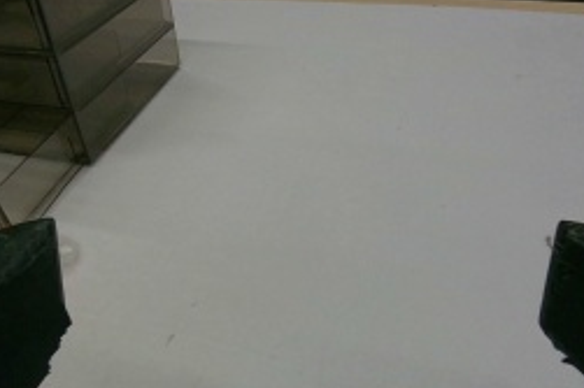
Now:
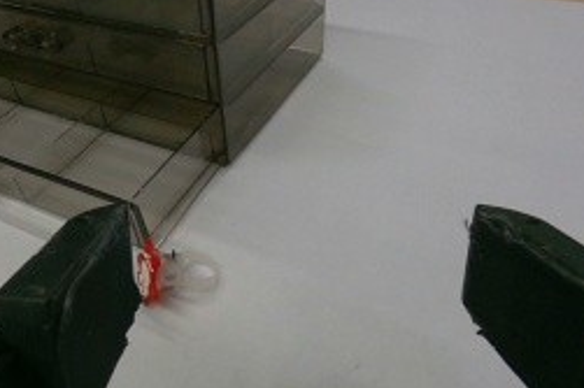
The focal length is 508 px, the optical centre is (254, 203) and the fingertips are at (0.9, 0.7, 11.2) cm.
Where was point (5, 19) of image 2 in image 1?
out of view
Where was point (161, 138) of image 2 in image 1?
[28, 148]
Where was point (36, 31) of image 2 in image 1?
out of view
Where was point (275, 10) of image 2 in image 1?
[120, 27]
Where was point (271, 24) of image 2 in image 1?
[118, 39]
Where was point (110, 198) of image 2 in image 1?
out of view
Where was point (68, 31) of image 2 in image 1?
out of view
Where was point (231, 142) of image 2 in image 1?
[90, 144]
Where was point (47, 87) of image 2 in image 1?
out of view
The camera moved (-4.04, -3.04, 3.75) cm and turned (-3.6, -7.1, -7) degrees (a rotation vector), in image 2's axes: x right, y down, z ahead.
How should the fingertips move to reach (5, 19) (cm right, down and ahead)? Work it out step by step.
In image 1: out of view, so can't triangulate
Depth: about 27.8 cm
Right of the camera: about -13.8 cm
Down from the camera: about -10.2 cm
From the fingertips = (right, down, depth) - fingertips = (-13.8, -10.2, 27.8) - (0.9, 0.7, 11.2) = (-14.7, -10.9, 16.6) cm
Between the fingers? no
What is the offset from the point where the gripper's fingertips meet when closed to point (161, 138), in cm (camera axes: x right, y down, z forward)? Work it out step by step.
In image 1: (28, 148)
Lens distortion: small
Without the rotation = (28, 148) rotated by (3.6, 7.1, 7) degrees = (108, 96)
Shift in x = 108 - 161 = -53 px
Pixels from centre = 108 - 254 = -146 px
Depth = (focal length * move right - pixels from centre * move ahead) / shift = (508 * (-4.04) - (-146) * 3.75) / (-53) = (-2052.32 - (-547.5)) / (-53) = -1504.82 / (-53) = 28.4 cm
Right of the camera = (x - centre x) * depth / focal length = (161 - 254) * 28.4 / 508 = -5.2 cm
Down from the camera = (y - centre y) * depth / focal length = (138 - 203) * 28.4 / 508 = -3.6 cm
From the fingertips = (right, down, depth) - fingertips = (-5.2, -3.6, 28.4) - (0.9, 0.7, 11.2) = (-6.1, -4.3, 17.2) cm
Between the fingers? no
